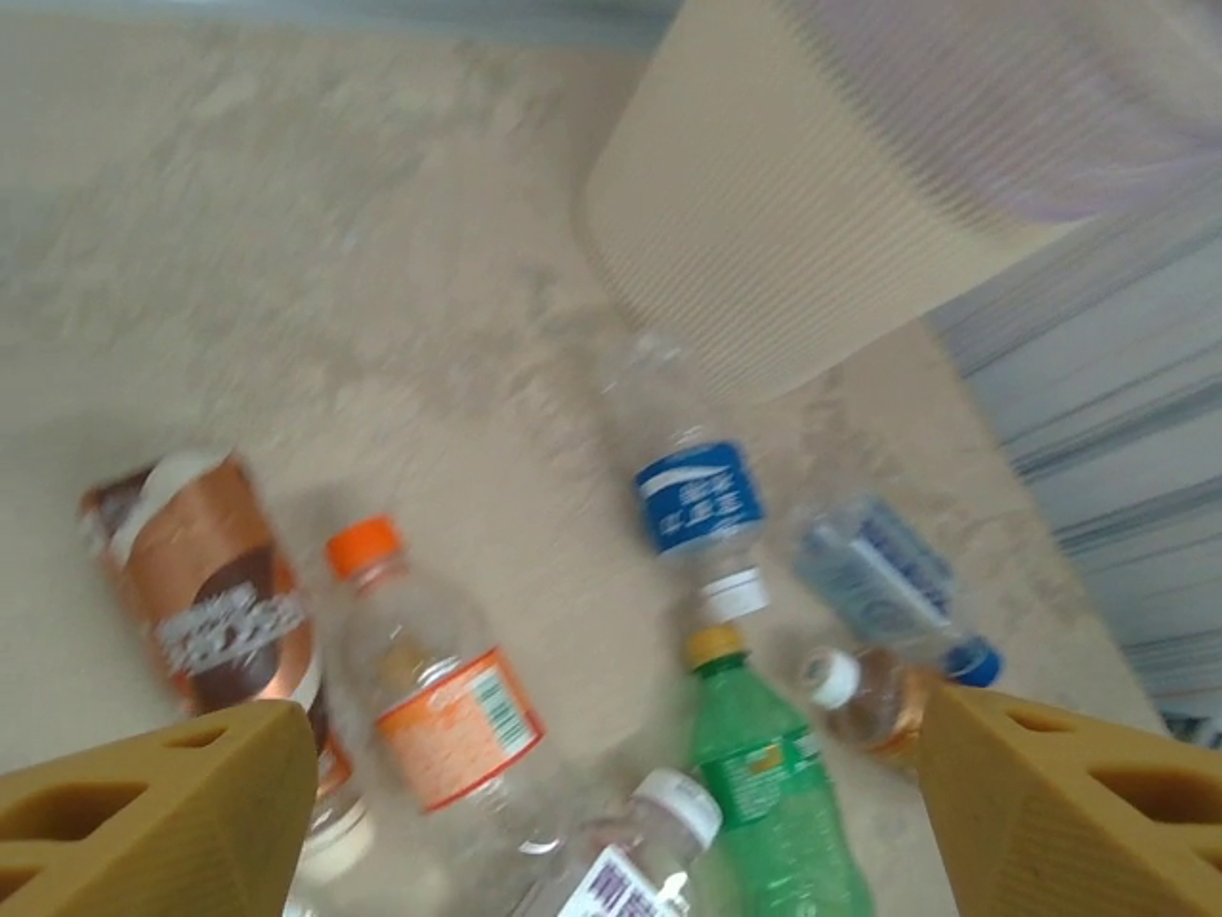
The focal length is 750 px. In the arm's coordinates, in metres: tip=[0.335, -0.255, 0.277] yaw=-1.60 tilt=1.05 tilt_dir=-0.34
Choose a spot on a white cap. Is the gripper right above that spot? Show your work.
White cap: at (669, 788)
Where the gripper would land: (295, 823)
Gap right in the picture ≈ 0.152 m
Gap up in the picture ≈ 0.019 m
Picture right, in the arm's axes = (cos(yaw), sin(yaw)) = (cos(-1.60), sin(-1.60)) = (-0.029, -1.000)
Picture up, in the arm's axes = (-sin(yaw), cos(yaw)) = (1.000, -0.029)
Move = gap right × picture right + gap up × picture up = 0.152 × (-0.029, -1.000) + 0.019 × (1.000, -0.029) = (0.015, -0.153) m
New position = tip + move = (0.335, -0.255) + (0.015, -0.153) = (0.350, -0.408) m
Distance to move = √(0.015² + (-0.153)²) = 0.154 m
Lined up (within 0.02 m)? 0.154 ≥ 0.02, so no
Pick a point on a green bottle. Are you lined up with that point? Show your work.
Green bottle: at (757, 763)
Where the gripper would land: (295, 823)
Gap right in the picture ≈ 0.189 m
Gap up in the picture ≈ 0.031 m
Picture right, in the arm's axes = (cos(yaw), sin(yaw)) = (cos(-1.60), sin(-1.60)) = (-0.029, -1.000)
Picture up, in the arm's axes = (-sin(yaw), cos(yaw)) = (1.000, -0.029)
Move = gap right × picture right + gap up × picture up = 0.189 × (-0.029, -1.000) + 0.031 × (1.000, -0.029) = (0.026, -0.190) m
New position = tip + move = (0.335, -0.255) + (0.026, -0.190) = (0.361, -0.445) m
Distance to move = √(0.026² + (-0.190)²) = 0.192 m
Lined up (within 0.02 m)? 0.192 ≥ 0.02, so no
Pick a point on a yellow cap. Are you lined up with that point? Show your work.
Yellow cap: at (718, 640)
Where the gripper would land: (295, 823)
Gap right in the picture ≈ 0.185 m
Gap up in the picture ≈ 0.091 m
Picture right, in the arm's axes = (cos(yaw), sin(yaw)) = (cos(-1.60), sin(-1.60)) = (-0.029, -1.000)
Picture up, in the arm's axes = (-sin(yaw), cos(yaw)) = (1.000, -0.029)
Move = gap right × picture right + gap up × picture up = 0.185 × (-0.029, -1.000) + 0.091 × (1.000, -0.029) = (0.086, -0.188) m
New position = tip + move = (0.335, -0.255) + (0.086, -0.188) = (0.421, -0.443) m
Distance to move = √(0.086² + (-0.188)²) = 0.207 m
Lined up (within 0.02 m)? 0.207 ≥ 0.02, so no
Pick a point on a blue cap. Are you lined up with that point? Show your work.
Blue cap: at (974, 663)
Where the gripper would land: (295, 823)
Gap right in the picture ≈ 0.374 m
Gap up in the picture ≈ 0.101 m
Picture right, in the arm's axes = (cos(yaw), sin(yaw)) = (cos(-1.60), sin(-1.60)) = (-0.029, -1.000)
Picture up, in the arm's axes = (-sin(yaw), cos(yaw)) = (1.000, -0.029)
Move = gap right × picture right + gap up × picture up = 0.374 × (-0.029, -1.000) + 0.101 × (1.000, -0.029) = (0.090, -0.377) m
New position = tip + move = (0.335, -0.255) + (0.090, -0.377) = (0.425, -0.632) m
Distance to move = √(0.090² + (-0.377)²) = 0.388 m
Lined up (within 0.02 m)? 0.388 ≥ 0.02, so no
